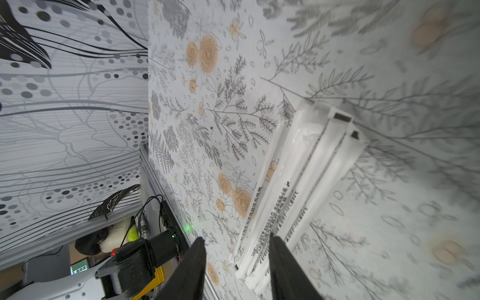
How far do the arm's fingertips sit from the straws at pixel (299, 169)? Answer: 7.8 cm away.
